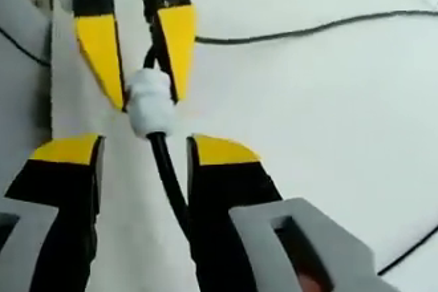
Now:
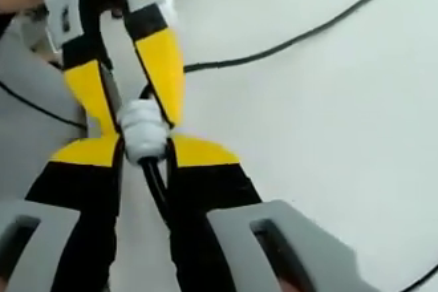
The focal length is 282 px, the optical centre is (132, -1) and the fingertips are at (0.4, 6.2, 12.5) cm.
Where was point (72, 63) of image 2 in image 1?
[85, 10]
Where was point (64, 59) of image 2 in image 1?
[74, 2]
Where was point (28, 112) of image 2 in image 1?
out of view
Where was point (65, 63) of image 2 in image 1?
[75, 7]
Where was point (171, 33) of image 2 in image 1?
[193, 11]
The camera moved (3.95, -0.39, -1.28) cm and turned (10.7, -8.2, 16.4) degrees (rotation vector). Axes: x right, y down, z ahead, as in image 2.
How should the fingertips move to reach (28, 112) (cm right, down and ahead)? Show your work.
In image 1: out of view, so can't triangulate
Depth ≈ 29.9 cm
Right of the camera ≈ -12.3 cm
Down from the camera ≈ 13.4 cm
Offset = (right, down, depth) - fingertips = (-12.3, 13.4, 29.9) - (0.4, 6.2, 12.5) = (-12.7, 7.2, 17.4) cm
Would closing now pinch that exact spot? no
